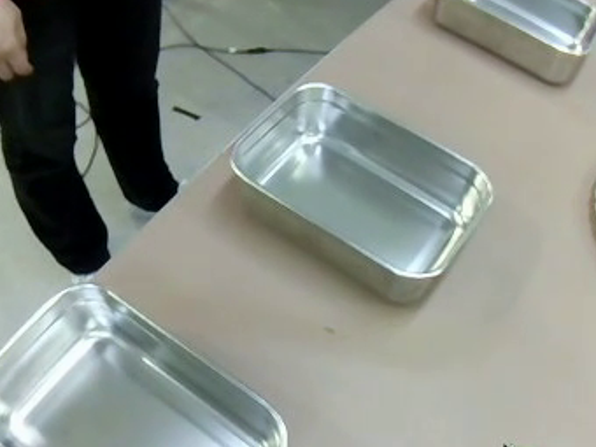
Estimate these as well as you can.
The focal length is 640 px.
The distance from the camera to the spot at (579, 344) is 47.0 centimetres.
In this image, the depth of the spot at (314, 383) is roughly 43.7 centimetres.
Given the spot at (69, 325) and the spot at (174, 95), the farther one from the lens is the spot at (174, 95).
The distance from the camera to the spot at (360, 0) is 221.7 centimetres.
